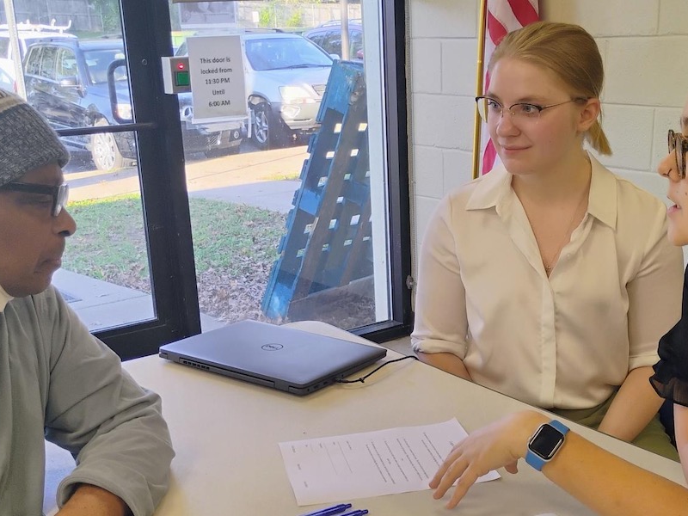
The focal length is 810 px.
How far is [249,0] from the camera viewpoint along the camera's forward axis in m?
2.74

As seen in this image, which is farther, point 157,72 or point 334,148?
point 334,148

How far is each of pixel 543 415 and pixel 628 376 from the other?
0.57 m

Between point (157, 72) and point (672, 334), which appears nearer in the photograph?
point (672, 334)

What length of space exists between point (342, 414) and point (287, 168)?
180cm

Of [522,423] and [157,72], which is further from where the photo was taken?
[157,72]

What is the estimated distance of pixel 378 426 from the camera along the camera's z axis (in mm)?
1305

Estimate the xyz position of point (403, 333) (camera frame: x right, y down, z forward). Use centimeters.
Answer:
(24, 31, 329)

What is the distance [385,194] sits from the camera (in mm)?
3181

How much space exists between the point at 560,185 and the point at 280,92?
1485 mm

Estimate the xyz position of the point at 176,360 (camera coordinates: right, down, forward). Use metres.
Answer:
(-0.32, 0.20, 1.58)

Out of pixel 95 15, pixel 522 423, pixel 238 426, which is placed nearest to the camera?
pixel 522 423

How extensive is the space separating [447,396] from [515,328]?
315 mm

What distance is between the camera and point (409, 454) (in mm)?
1201

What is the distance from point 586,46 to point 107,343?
1735 millimetres

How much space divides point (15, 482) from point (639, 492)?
81 centimetres

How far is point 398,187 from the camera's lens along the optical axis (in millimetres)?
3107

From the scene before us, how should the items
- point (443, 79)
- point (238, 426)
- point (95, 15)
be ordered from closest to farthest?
point (238, 426)
point (95, 15)
point (443, 79)

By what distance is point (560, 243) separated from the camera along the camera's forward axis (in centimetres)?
164

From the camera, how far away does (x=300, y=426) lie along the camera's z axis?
1303 millimetres

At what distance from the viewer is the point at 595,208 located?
1586 mm

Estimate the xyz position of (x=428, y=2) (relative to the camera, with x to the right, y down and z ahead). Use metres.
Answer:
(0.30, -0.91, 2.87)

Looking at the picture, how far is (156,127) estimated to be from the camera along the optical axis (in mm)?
2546
